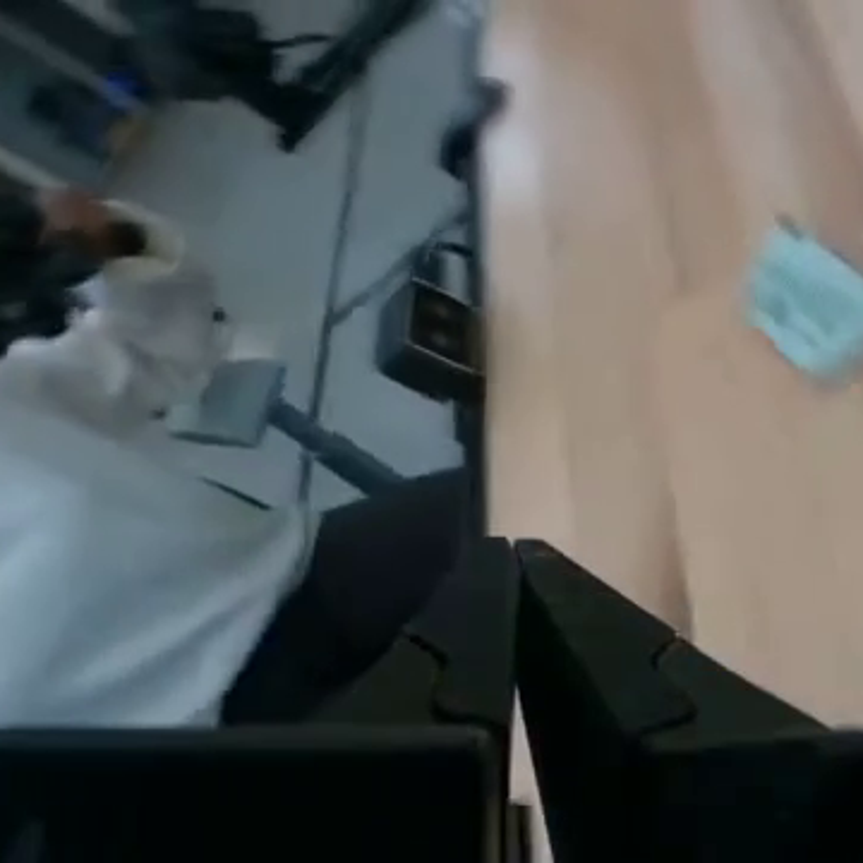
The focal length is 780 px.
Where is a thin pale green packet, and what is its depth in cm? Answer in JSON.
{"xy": [821, 310], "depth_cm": 24.7}
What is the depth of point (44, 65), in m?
4.334
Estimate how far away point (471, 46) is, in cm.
55.5
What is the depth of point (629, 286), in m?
0.325
